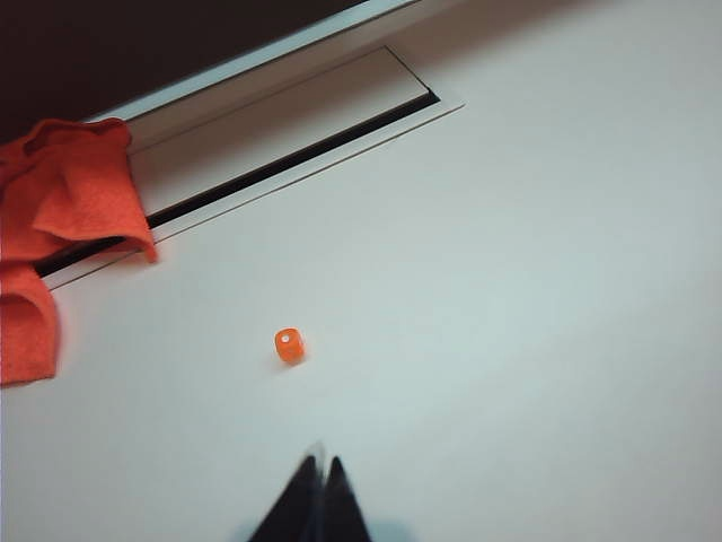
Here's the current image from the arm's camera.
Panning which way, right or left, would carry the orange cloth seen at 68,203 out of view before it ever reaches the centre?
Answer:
right
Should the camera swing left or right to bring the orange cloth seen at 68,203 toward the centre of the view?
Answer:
left
